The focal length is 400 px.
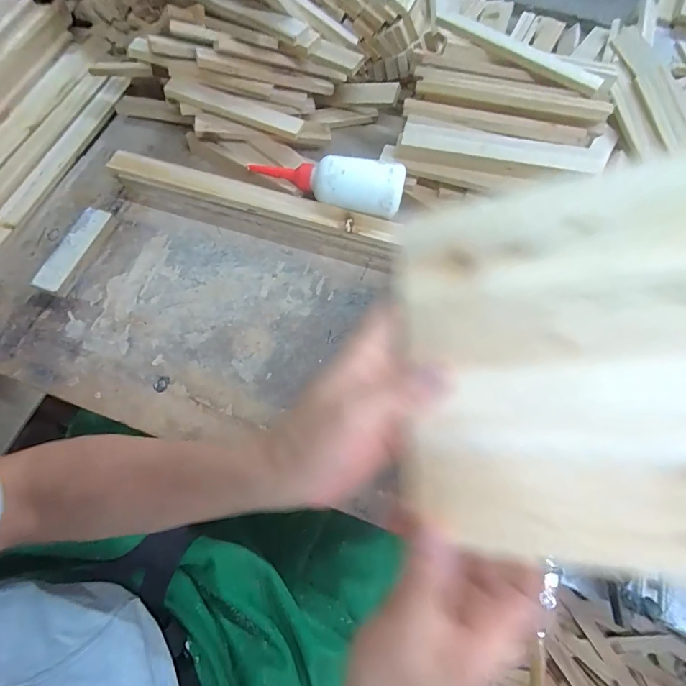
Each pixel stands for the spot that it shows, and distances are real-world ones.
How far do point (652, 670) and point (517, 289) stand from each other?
3.444ft

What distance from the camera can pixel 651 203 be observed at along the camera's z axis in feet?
0.683

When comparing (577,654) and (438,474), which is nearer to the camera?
(438,474)

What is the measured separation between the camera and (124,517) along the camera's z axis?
0.274 metres

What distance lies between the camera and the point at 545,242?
22.4 cm

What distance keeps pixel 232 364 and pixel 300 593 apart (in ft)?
0.801

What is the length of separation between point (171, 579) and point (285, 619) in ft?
0.366

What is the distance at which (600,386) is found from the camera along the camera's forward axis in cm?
20.7

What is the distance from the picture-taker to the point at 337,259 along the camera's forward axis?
460 mm

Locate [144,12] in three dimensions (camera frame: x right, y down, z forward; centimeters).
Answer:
(-27.5, -45.8, 54.7)

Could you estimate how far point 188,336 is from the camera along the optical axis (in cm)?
41.6

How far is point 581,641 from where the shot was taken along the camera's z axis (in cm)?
82.0

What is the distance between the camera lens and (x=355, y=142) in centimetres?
53.4

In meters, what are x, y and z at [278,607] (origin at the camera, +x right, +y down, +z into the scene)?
(-0.060, 0.247, 0.387)

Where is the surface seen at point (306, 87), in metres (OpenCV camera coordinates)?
(-0.044, -0.311, 0.481)

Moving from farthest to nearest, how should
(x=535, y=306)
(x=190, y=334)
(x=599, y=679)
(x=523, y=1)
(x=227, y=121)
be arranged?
1. (x=599, y=679)
2. (x=523, y=1)
3. (x=227, y=121)
4. (x=190, y=334)
5. (x=535, y=306)

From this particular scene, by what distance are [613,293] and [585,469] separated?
91 millimetres

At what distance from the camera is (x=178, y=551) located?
0.388 meters

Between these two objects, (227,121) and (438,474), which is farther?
(227,121)

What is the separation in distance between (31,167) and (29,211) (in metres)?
0.074

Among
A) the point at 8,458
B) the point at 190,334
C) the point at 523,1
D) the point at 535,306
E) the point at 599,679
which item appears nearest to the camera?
the point at 535,306

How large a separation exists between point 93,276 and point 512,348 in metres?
0.427

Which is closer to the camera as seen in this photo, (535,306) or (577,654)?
(535,306)
